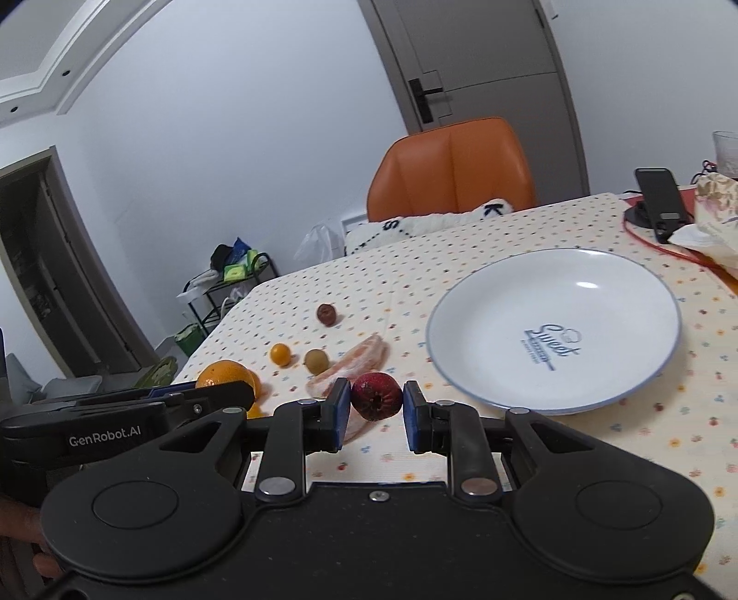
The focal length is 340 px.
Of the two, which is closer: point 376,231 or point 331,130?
point 376,231

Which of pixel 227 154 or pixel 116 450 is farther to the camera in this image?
pixel 227 154

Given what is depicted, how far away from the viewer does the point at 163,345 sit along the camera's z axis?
2447mm

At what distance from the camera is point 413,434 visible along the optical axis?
0.10m

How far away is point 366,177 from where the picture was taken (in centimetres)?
169.4

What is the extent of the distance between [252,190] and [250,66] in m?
0.73

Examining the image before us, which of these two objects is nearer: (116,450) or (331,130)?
(116,450)

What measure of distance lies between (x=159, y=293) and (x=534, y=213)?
2637 millimetres

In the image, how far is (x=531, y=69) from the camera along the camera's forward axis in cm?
126.6

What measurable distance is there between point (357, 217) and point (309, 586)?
6.022 ft

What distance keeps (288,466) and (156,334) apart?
300.6cm

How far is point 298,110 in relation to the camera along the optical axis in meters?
1.54

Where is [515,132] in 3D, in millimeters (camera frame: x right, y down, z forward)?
(674, -855, 1456)

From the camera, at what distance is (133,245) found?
2085 millimetres

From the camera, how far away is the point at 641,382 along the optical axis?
0.15m

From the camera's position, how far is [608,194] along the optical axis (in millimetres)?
474

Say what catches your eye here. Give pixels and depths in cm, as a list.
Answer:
- red fruit (376, 396): 13.1 cm
- empty plate (600, 383): 19.8 cm

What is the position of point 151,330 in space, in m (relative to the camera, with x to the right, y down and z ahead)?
(-1.887, 0.207, 2.389)
